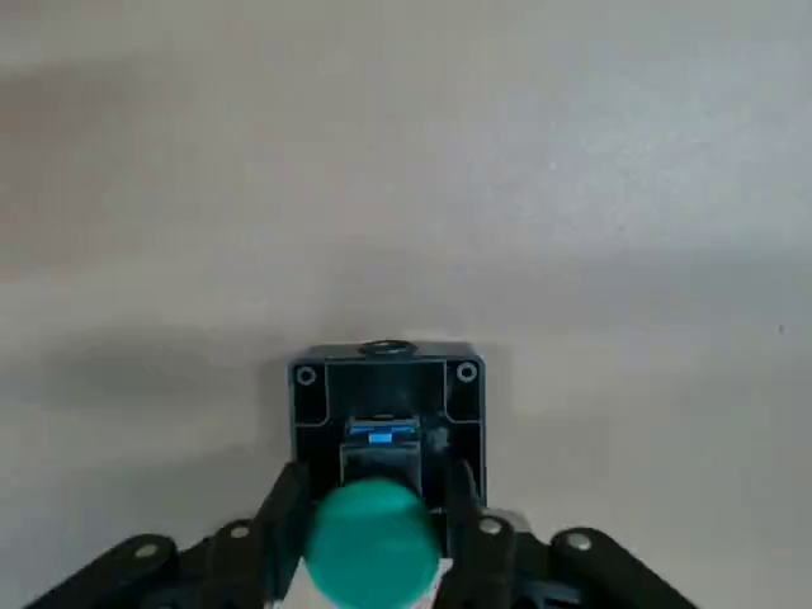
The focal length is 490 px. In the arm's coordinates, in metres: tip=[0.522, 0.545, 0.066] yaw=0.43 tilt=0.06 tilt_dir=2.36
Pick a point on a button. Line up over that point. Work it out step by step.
Button: at (372, 544)
Where the gripper would land: (380, 478)
Error right in the picture ≈ -0.001 m
Error up in the picture ≈ -0.009 m
Picture right, in the arm's axes = (cos(yaw), sin(yaw)) = (cos(0.43), sin(0.43)) = (0.909, 0.417)
Picture up, in the arm's axes = (-sin(yaw), cos(yaw)) = (-0.417, 0.909)
Move = error right × picture right + error up × picture up = -0.001 × (0.909, 0.417) + (-0.009) × (-0.417, 0.909) = (0.003, -0.009) m
Target = tip + move = (0.522, 0.545) + (0.003, -0.009) = (0.525, 0.536) m
Distance to move = √(0.003² + (-0.009)²) = 0.009 m
Already lined up (within 0.02 m)? 0.009 < 0.02, so yes
